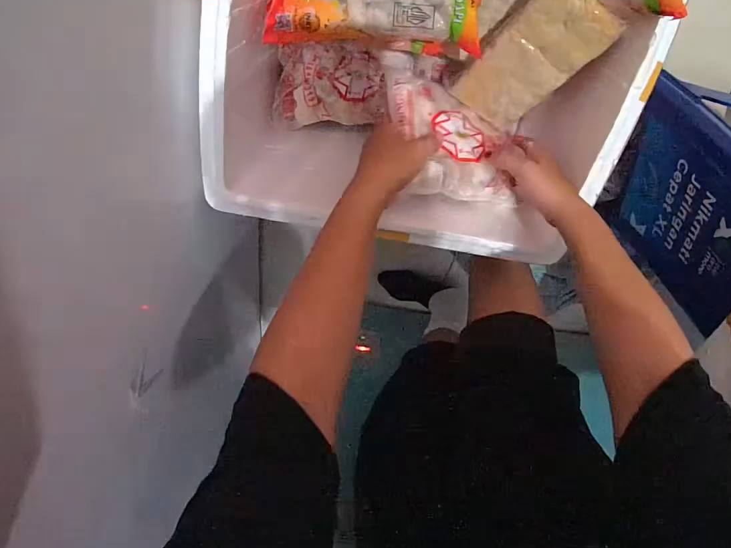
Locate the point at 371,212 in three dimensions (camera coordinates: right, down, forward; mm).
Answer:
(5, -54, 358)

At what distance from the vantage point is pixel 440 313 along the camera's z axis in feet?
2.87

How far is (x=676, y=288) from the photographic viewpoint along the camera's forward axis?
546 mm

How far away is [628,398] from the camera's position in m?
0.28

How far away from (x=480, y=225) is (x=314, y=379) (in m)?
0.27

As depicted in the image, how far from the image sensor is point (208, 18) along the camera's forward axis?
29.2cm

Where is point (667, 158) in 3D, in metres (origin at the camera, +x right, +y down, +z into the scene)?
(0.484, -0.186, 0.513)

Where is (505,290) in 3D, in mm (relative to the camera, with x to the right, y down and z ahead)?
(201, 24, 571)

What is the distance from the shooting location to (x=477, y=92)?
43.2 centimetres

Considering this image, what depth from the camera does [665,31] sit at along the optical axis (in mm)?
252

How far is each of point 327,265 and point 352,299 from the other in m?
0.04

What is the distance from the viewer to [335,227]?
1.137ft

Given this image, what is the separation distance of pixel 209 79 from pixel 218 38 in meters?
0.04

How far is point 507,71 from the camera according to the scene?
0.39m

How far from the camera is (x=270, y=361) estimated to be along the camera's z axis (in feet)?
1.03
